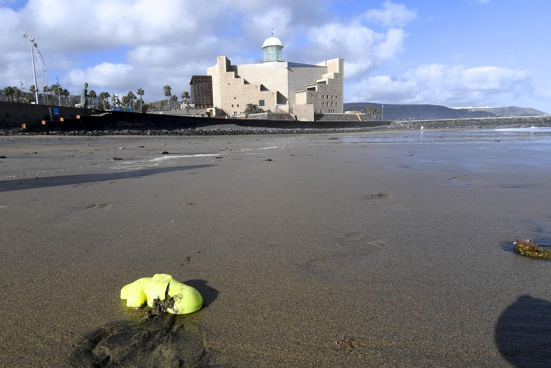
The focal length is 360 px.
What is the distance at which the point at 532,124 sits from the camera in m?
66.7

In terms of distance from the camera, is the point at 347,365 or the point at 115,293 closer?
the point at 347,365

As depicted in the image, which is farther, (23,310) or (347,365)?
(23,310)

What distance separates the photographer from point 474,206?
376 cm

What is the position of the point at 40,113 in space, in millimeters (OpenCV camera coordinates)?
(-15488, -4626, 23100)

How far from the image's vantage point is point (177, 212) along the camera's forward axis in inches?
143

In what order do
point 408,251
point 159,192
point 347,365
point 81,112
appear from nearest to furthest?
point 347,365 < point 408,251 < point 159,192 < point 81,112

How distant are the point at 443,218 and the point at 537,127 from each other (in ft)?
187

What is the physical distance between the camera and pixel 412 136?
2450 cm

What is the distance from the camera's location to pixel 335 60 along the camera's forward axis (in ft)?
262

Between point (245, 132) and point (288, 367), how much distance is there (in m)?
30.8

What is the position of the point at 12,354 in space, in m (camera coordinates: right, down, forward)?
(-1.04, 0.68, 1.40)

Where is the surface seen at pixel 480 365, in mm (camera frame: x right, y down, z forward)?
(770, 681, 1388)

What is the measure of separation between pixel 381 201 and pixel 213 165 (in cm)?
421

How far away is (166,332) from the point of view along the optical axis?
159 cm

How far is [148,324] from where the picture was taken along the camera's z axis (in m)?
1.65

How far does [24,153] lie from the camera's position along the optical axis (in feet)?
33.3

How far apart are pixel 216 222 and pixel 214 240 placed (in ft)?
1.59

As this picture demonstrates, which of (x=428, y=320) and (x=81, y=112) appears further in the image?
(x=81, y=112)

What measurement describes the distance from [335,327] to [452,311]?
599 mm

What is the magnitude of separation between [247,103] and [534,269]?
7335 cm

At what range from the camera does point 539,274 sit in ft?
7.04

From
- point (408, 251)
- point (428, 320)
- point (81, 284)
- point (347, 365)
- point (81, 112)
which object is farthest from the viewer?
point (81, 112)
